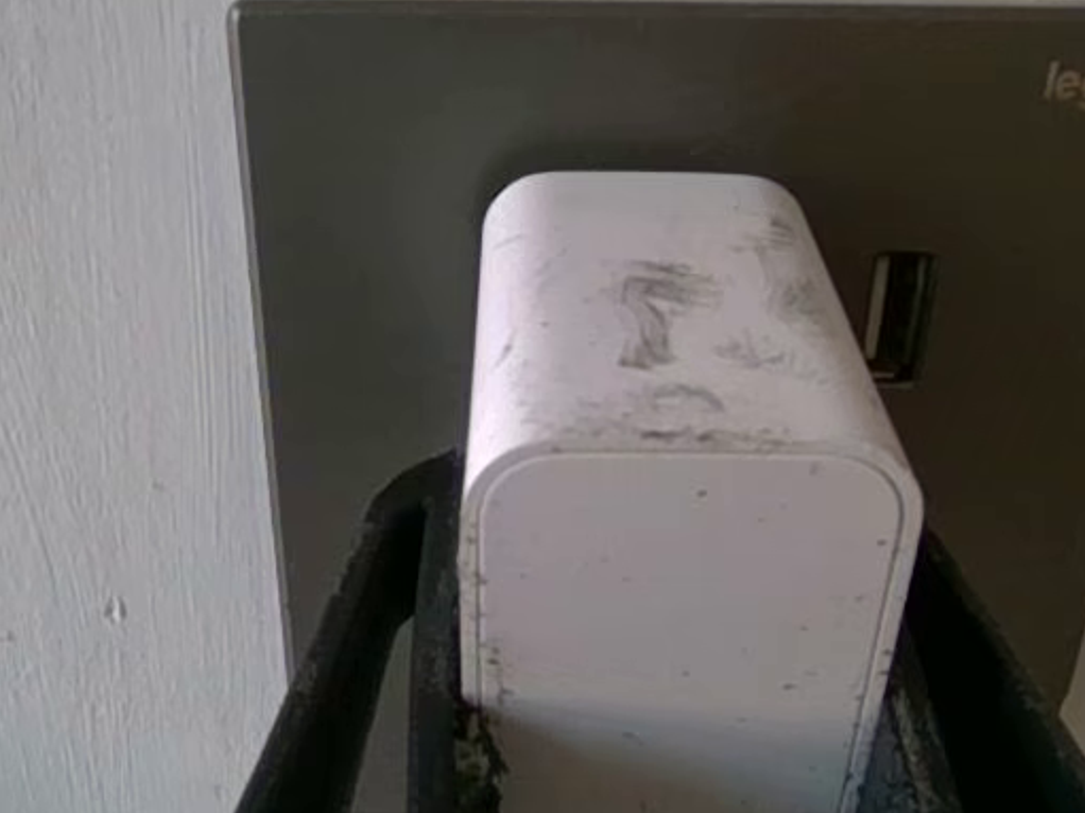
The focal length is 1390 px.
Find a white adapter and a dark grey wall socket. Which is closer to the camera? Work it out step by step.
White adapter: at (684, 552), depth ≈ 9.3 cm
Dark grey wall socket: at (988, 134), depth ≈ 12.1 cm
Depths: 9.3 < 12.1
Answer: white adapter
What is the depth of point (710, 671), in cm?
9.9
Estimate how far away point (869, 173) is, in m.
0.122
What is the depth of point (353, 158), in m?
0.121
